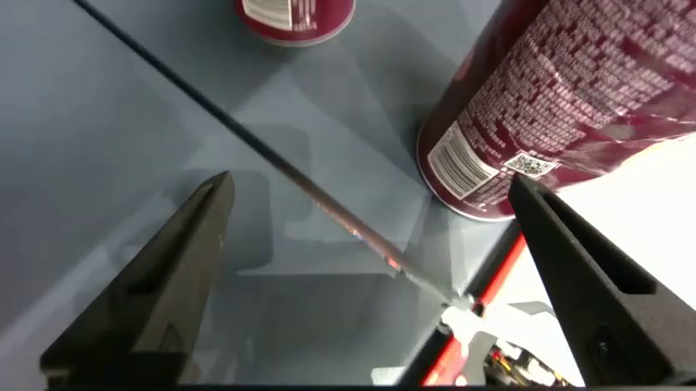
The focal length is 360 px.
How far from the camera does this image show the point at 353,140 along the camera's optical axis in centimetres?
17.2

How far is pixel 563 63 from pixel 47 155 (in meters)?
0.20

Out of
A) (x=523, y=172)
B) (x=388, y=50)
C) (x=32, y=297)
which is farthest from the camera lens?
(x=388, y=50)

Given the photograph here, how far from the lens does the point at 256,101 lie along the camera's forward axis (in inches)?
6.83

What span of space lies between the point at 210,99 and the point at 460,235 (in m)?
0.14

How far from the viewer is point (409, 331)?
0.15 metres

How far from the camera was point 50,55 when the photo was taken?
0.17m

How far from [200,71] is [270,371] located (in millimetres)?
143

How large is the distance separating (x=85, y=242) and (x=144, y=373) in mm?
115

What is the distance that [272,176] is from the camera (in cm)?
16.4

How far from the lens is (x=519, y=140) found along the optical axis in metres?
0.10

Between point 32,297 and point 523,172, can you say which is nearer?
point 523,172

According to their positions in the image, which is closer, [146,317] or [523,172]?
[146,317]

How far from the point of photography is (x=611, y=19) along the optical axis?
0.07 meters

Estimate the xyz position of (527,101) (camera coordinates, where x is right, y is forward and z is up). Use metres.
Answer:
(0.048, 0.094, 0.027)

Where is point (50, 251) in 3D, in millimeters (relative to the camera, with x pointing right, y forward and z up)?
(-121, 146, -19)

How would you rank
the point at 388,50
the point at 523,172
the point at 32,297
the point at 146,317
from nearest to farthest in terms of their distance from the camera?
the point at 146,317
the point at 523,172
the point at 32,297
the point at 388,50

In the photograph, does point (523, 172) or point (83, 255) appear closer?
point (523, 172)

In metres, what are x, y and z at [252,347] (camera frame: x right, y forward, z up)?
(-0.038, 0.143, -0.057)

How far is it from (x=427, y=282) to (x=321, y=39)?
0.13m

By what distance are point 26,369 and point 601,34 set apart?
20.6 cm

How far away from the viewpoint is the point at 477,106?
11.2 cm

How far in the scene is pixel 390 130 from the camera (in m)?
0.17
